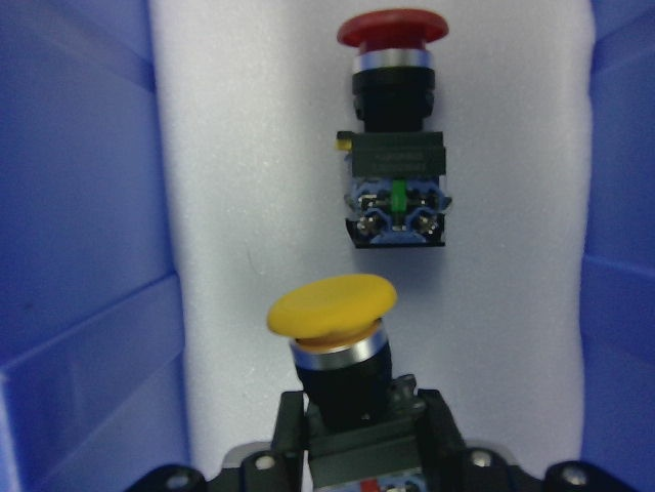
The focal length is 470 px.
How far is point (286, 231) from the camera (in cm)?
20.2
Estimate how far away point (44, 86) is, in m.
0.126
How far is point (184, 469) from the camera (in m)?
0.106
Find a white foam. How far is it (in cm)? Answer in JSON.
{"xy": [253, 72], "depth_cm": 19.4}
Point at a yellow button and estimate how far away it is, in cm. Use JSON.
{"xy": [335, 306], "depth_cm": 14.0}
